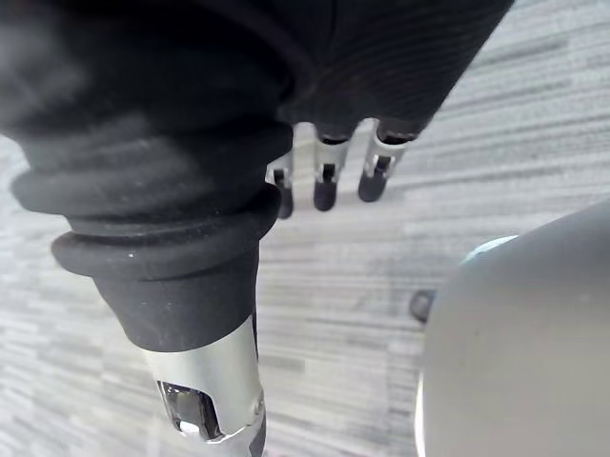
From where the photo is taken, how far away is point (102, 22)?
0.033m

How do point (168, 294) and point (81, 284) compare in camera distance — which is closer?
point (168, 294)

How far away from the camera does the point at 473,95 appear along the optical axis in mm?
568

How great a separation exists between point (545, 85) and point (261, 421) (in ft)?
2.330

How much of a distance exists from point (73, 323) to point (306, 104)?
136.4cm

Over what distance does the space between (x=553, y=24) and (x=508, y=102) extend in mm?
161

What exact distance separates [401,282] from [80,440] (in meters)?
1.223

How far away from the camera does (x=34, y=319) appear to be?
1212 mm

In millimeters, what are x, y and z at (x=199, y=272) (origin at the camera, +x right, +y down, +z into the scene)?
(-21, 7, 62)

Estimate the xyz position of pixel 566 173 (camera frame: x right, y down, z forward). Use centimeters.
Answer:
(45.9, -10.9, 49.4)

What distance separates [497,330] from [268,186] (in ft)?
0.517

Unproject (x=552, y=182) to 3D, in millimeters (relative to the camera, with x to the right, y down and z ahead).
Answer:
(440, -96, 501)

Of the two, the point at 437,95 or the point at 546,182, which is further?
the point at 546,182

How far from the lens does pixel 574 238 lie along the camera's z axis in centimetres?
10.8

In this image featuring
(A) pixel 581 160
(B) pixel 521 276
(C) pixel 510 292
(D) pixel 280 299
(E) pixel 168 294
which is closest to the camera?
(E) pixel 168 294

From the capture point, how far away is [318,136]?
91 millimetres

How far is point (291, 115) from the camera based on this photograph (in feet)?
0.207

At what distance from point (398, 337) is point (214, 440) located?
1.884 feet

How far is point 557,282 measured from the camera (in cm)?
14.2

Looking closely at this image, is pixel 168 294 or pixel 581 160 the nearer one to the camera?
pixel 168 294

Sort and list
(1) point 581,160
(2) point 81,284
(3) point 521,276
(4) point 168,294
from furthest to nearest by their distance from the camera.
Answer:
(2) point 81,284 → (1) point 581,160 → (3) point 521,276 → (4) point 168,294

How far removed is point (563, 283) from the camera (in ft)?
0.458

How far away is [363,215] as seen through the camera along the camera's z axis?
2.092 ft
